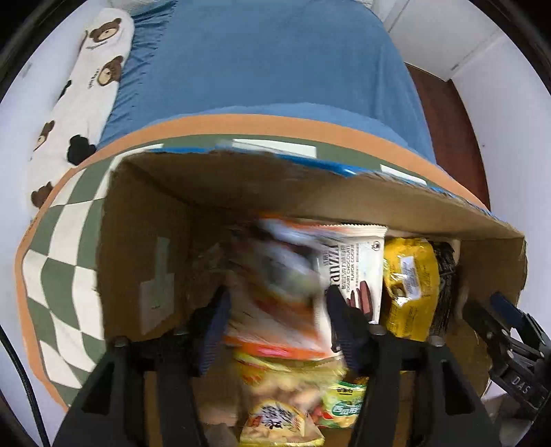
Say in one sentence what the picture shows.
A gripper reaches over an open cardboard box of colourful packets that sits on a checkered mat.

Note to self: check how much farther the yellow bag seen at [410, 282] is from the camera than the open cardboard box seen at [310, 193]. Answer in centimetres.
5.5

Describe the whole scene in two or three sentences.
An open brown cardboard box holds several colourful packets, including orange, white, yellow and green ones, with dark gripper fingers reaching over it. The box sits on a green-and-white checkered mat with an orange border. Behind it is a blue surface, with a white cloth patterned with brown bears at the left.

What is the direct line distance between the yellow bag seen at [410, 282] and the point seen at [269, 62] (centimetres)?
69.3

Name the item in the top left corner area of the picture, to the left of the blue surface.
A white cloth with brown bears

